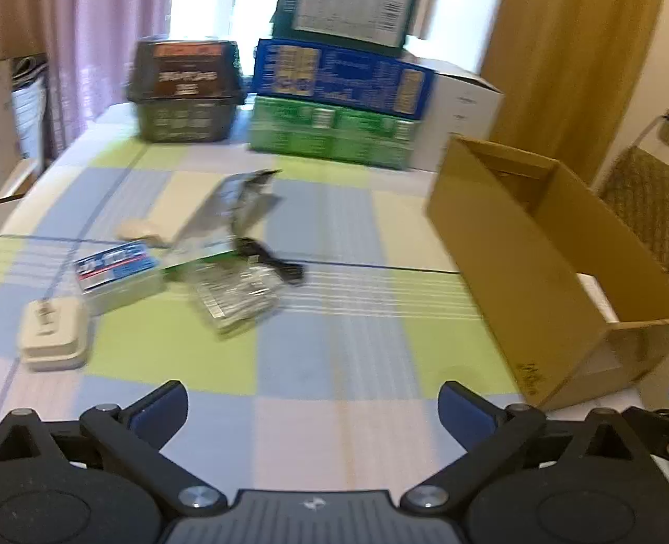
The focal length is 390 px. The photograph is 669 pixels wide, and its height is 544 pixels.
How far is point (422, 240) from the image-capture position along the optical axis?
19.82 inches

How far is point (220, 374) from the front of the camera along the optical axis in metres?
0.298

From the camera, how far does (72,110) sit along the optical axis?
1257 mm

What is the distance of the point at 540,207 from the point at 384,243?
300 millimetres

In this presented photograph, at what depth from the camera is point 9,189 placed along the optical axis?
919 millimetres

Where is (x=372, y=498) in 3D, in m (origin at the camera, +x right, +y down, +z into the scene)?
(0.007, 0.039, 0.059)

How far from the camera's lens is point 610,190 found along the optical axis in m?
0.808

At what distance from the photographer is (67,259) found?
35.0cm

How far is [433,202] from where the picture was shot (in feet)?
1.720

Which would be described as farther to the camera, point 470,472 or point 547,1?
point 547,1

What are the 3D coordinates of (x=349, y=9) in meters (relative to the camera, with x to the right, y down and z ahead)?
(0.026, -0.369, 0.460)

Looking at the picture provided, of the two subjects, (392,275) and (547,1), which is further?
(547,1)

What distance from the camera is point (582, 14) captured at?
613mm

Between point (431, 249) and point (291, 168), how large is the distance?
24.2 cm

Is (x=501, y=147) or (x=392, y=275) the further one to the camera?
(x=501, y=147)

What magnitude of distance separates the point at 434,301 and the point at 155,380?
29.4 cm

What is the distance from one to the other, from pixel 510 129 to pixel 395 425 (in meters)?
0.786
